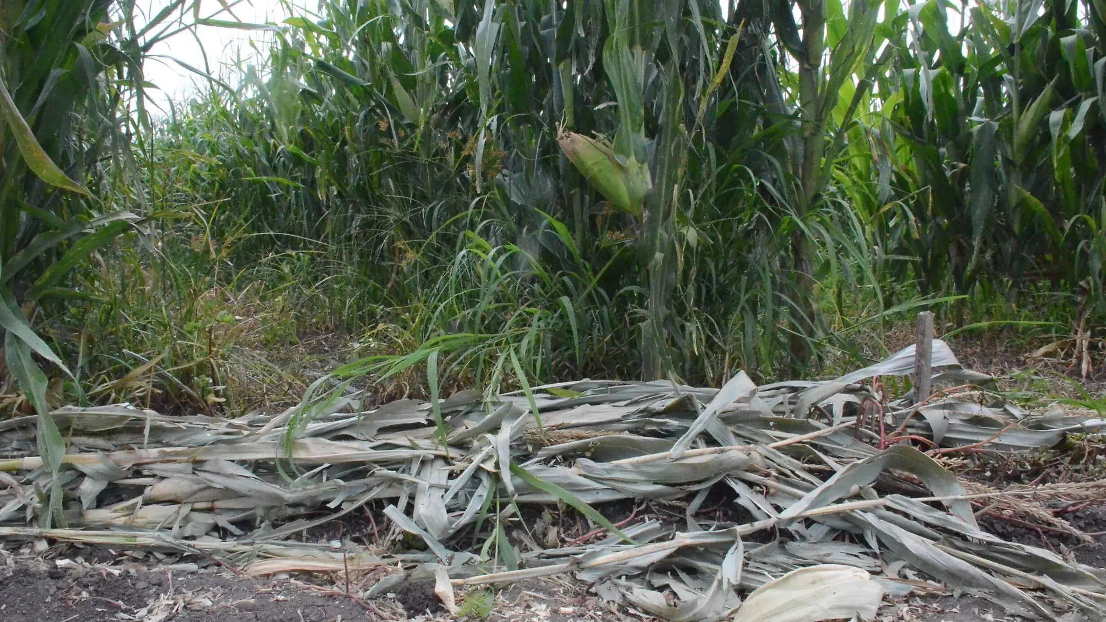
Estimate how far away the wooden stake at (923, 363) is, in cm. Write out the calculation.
Endpoints: (925, 310), (922, 402)
Physical span ≈ 19.1 cm
Span in pixels = √((925 − 922)² + (402 − 310)²) = 92 px
Focal length ≈ 800 px
Distance = focal length × physical span / span in pixels = 800 × 19.1 / 92 = 166.1 cm
